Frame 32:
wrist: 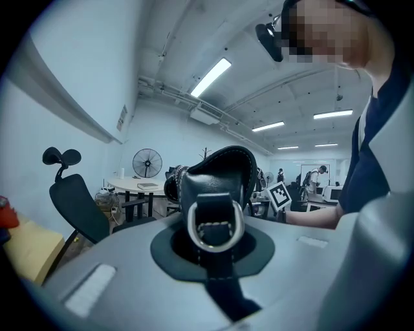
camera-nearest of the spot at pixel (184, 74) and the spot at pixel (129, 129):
the spot at pixel (184, 74)
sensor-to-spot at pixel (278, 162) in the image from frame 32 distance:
5.70 meters
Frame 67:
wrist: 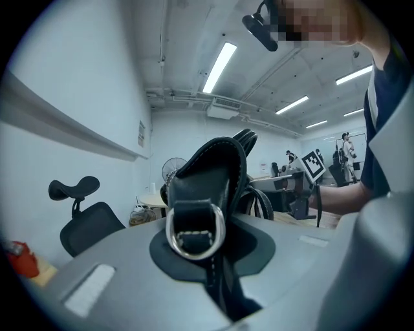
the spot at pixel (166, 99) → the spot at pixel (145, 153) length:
1.56 meters
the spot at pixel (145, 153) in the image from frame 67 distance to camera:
2.16 meters
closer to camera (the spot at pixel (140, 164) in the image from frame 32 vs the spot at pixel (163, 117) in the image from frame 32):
the spot at pixel (140, 164) in the image from frame 32
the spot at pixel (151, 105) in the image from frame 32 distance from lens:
2.51 meters
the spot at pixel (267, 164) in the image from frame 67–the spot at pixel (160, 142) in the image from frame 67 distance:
4.19 meters
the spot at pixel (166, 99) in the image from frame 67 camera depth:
2.28 meters
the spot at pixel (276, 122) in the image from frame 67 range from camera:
3.79 meters
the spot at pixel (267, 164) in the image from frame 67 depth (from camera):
3.87 meters
